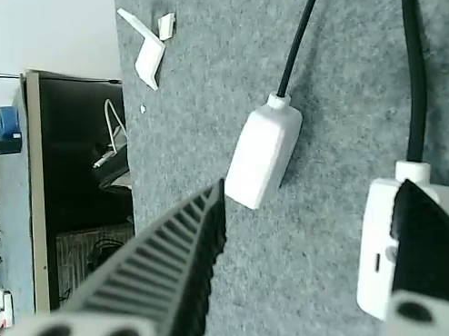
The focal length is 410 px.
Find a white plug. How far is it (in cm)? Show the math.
Location: (268, 136)
Opposite edges: (242, 204), (284, 96)
Apparent size = √((284 - 242)² + (204 - 96)²) = 116 px
Real size ≈ 5.8 cm
Distance from the camera = focal length · real size / apparent size = 410 · 5.8 / 116 = 20.5 cm
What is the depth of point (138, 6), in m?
0.392
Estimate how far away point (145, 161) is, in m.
0.377
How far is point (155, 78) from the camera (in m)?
0.359
